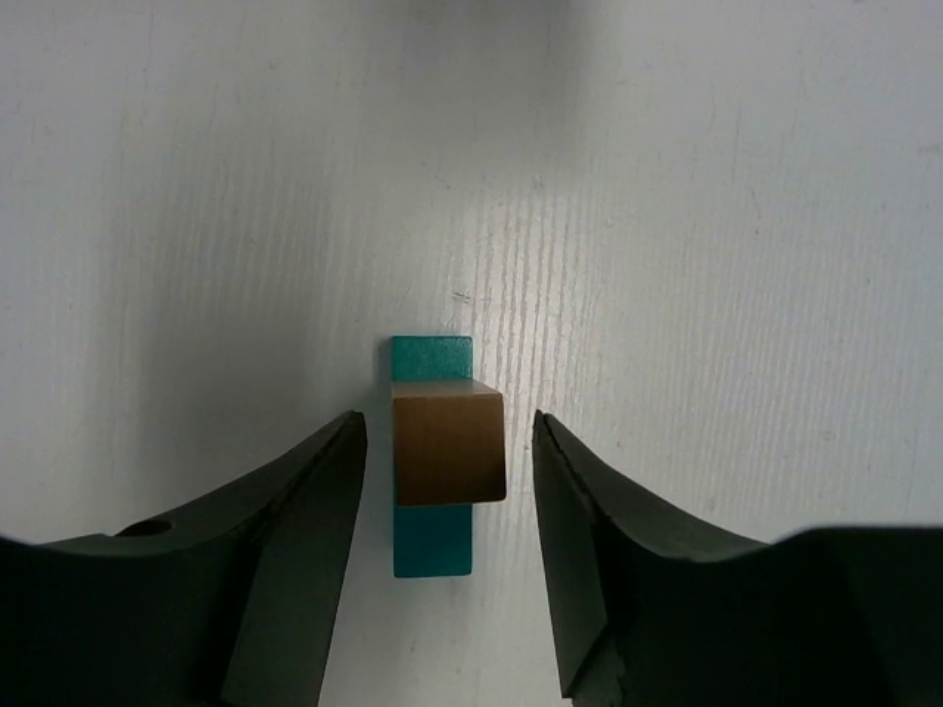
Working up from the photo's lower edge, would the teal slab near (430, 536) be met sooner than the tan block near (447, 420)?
Yes
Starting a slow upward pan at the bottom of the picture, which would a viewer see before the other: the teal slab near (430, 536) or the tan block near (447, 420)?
The teal slab
